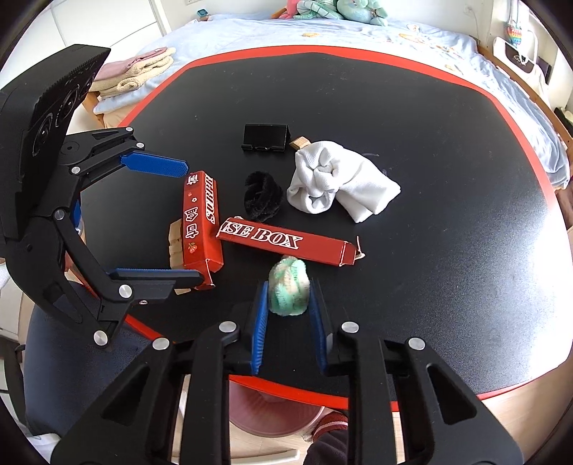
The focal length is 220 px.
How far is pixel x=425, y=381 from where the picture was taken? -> 46mm
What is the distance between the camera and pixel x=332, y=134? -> 186mm
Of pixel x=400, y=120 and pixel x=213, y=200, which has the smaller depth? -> Pixel x=213, y=200
